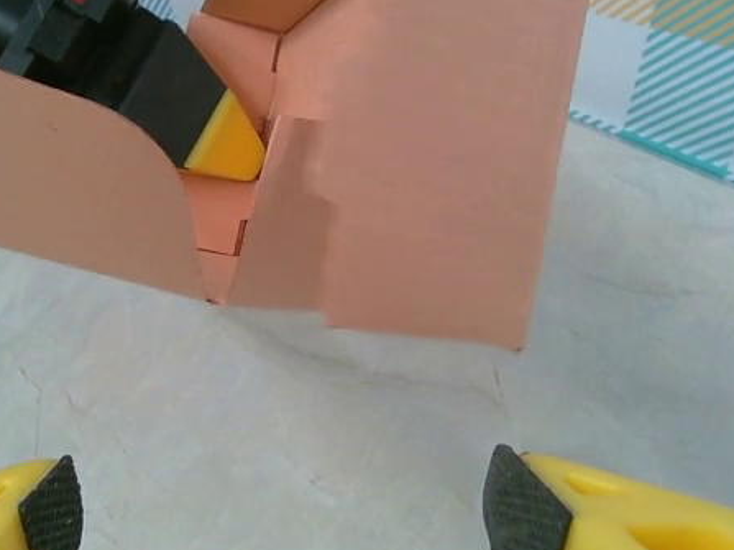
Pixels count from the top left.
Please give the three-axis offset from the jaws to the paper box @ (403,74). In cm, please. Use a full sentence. My fingers reach the paper box @ (403,74) once I move 1.8 cm right, 5.3 cm up and 3.2 cm forward.
